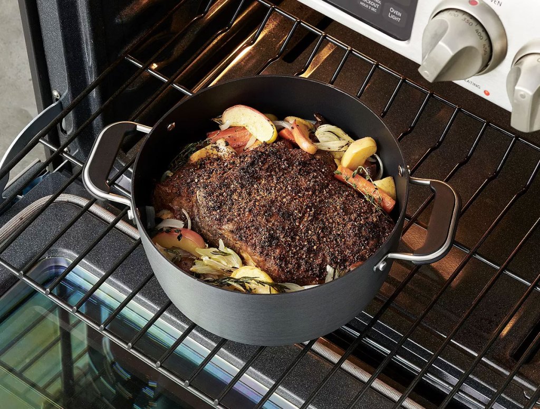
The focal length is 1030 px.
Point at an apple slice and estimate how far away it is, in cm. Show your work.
Pixel: (251, 122)
Opposite edges: (225, 110), (277, 135)
Span in the image = sqrt((277 - 225)^2 + (135 - 110)^2) = 58 px
Actual span: about 5.9 cm
Depth = focal length * actual span / span in the image = 1030 * 5.9 / 58 = 104.8 cm
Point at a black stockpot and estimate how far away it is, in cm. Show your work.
Pixel: (291, 305)
Opposite edges: (94, 145), (431, 262)
Span in the image = sqrt((431 - 94)^2 + (262 - 145)^2) = 357 px
Actual span: about 32.8 cm
Depth = focal length * actual span / span in the image = 1030 * 32.8 / 357 = 94.6 cm
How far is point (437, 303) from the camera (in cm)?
106.2
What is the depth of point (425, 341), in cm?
103.4
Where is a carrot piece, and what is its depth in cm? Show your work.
Pixel: (365, 188)
Opposite edges: (337, 169), (393, 206)
Span in the image = sqrt((393 - 337)^2 + (206 - 169)^2) = 67 px
Actual span: about 6.5 cm
Depth = focal length * actual span / span in the image = 1030 * 6.5 / 67 = 99.9 cm
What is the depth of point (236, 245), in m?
0.974
